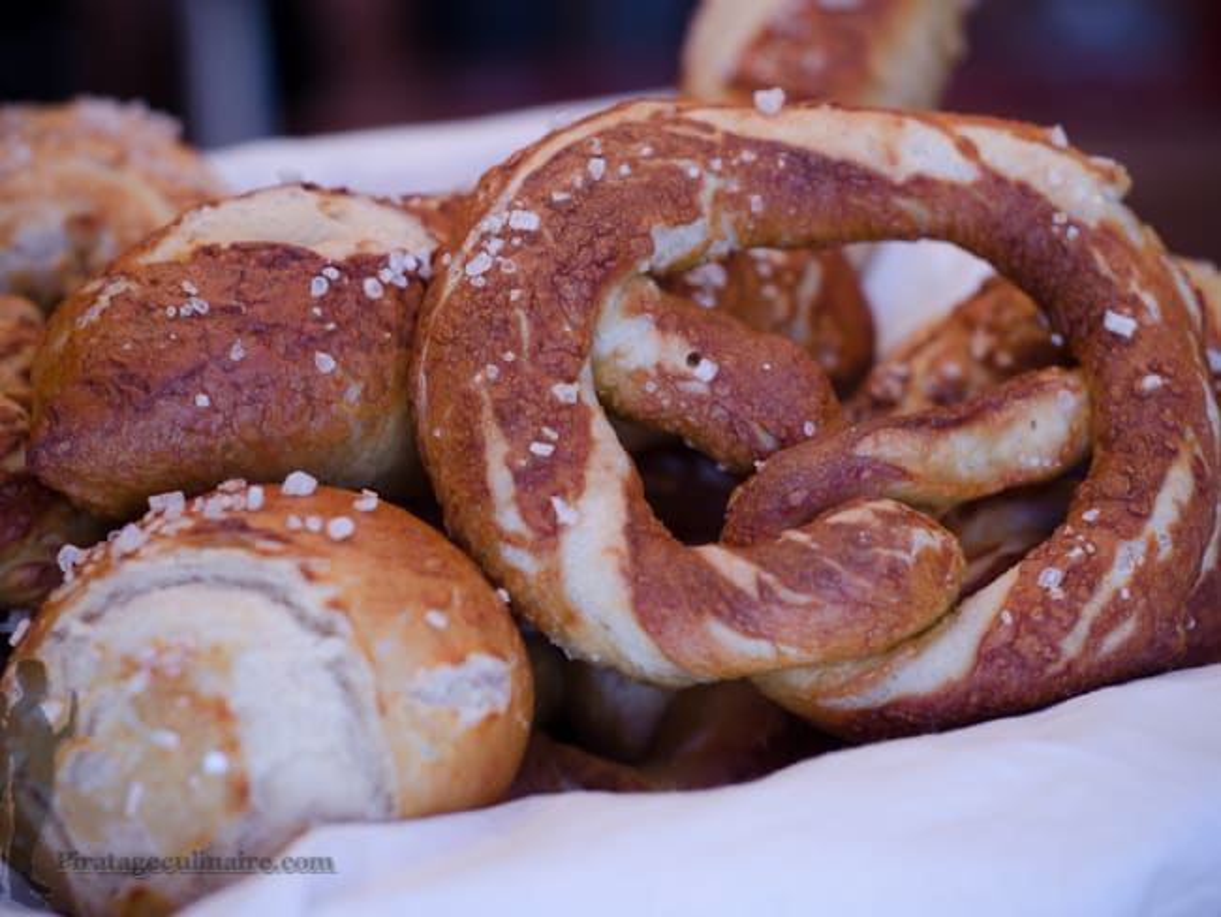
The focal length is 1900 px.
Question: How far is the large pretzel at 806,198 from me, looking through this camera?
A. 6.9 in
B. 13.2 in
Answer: B

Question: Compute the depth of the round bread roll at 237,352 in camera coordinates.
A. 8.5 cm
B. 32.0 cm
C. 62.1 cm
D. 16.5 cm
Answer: B

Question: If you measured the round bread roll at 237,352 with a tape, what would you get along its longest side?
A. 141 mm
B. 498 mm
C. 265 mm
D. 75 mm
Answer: D

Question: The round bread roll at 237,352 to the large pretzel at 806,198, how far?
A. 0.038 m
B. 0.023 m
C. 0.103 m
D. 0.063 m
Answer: C

